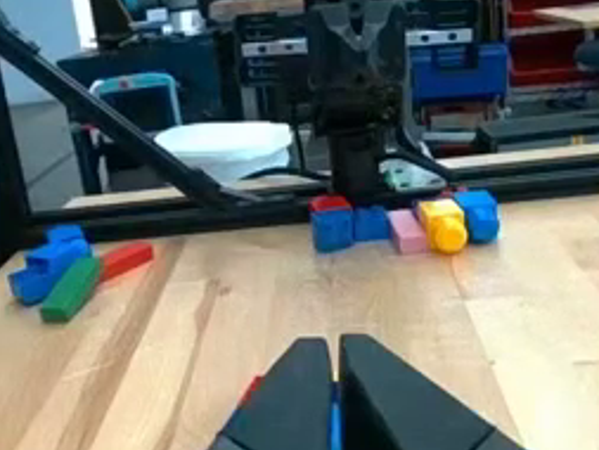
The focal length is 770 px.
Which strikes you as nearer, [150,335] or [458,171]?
[150,335]

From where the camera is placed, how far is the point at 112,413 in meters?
0.459

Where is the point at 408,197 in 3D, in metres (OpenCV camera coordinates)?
(0.103, -0.026, 0.740)

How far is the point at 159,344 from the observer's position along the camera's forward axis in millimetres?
540

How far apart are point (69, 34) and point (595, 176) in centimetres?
457.9

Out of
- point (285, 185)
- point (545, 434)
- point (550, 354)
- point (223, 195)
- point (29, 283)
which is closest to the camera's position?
point (545, 434)

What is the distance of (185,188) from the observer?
77.8 cm

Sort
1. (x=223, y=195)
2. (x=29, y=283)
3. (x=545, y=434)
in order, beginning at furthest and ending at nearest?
(x=223, y=195) → (x=29, y=283) → (x=545, y=434)

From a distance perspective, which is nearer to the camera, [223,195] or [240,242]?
[240,242]

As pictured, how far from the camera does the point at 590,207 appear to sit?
71.5 cm

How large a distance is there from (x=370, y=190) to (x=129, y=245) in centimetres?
24.7

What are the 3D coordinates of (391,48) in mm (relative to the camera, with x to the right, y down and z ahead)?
(67, -129, 569)

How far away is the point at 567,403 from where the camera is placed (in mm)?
425

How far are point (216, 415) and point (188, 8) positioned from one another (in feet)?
9.997

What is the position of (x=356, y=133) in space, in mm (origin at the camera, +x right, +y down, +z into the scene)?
(52, -85, 727)

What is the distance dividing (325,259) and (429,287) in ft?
0.356

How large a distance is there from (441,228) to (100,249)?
338 mm

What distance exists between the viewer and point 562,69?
4572 mm

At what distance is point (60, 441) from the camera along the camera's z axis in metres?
0.434

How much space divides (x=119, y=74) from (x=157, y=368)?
8.994 feet

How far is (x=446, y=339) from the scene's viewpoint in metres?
0.508

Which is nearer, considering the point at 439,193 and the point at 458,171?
the point at 439,193

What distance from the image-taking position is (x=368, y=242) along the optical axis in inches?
27.12
